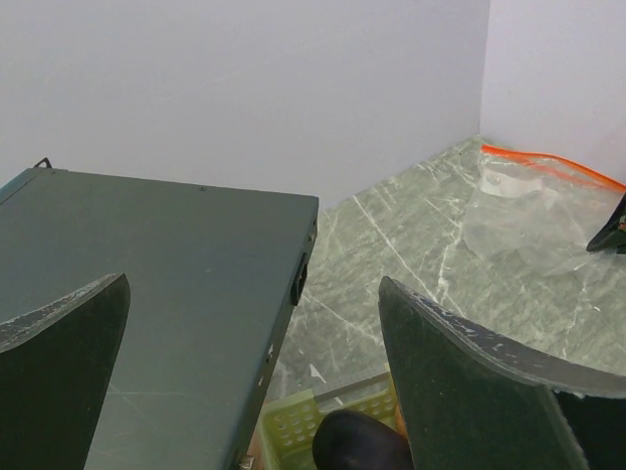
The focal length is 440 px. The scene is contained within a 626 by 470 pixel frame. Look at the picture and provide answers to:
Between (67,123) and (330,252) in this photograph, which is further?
(330,252)

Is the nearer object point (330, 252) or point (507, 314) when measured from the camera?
point (507, 314)

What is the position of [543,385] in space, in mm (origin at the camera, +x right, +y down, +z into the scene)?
(33, 22, 65)

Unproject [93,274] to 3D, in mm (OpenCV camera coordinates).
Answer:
(-150, 27, 283)

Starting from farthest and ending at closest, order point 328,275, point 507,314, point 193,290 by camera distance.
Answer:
point 328,275 → point 507,314 → point 193,290

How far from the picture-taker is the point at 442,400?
0.319 ft

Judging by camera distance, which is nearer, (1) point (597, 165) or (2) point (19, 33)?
(2) point (19, 33)

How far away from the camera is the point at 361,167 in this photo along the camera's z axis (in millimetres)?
839

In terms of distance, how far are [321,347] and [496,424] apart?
1.735ft

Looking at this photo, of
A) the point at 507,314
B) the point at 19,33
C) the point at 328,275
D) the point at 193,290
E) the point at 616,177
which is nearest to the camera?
the point at 193,290

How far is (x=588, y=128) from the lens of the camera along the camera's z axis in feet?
2.566

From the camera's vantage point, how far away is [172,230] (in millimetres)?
317

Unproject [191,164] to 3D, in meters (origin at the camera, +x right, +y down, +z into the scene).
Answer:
(-0.185, -0.107, 0.643)

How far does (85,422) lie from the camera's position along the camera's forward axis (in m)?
0.110

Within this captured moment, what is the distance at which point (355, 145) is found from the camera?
0.804 meters

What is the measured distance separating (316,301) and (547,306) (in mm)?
307

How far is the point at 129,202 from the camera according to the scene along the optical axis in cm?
34.6

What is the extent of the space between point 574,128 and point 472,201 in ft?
0.718

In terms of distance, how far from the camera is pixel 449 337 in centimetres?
9.5

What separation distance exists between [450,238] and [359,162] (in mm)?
221

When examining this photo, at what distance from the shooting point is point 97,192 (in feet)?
1.170

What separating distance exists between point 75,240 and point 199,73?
0.361m

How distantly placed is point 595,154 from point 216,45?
66.2cm
